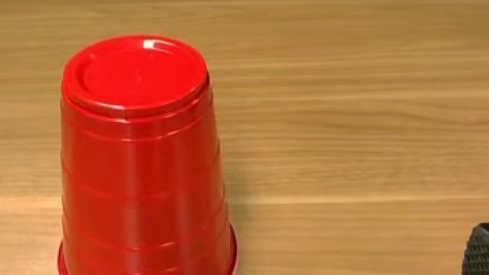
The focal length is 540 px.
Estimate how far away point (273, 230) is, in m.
0.298
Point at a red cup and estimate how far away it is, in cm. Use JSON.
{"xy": [148, 255], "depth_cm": 22.9}
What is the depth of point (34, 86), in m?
0.420
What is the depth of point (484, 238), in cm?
7.6
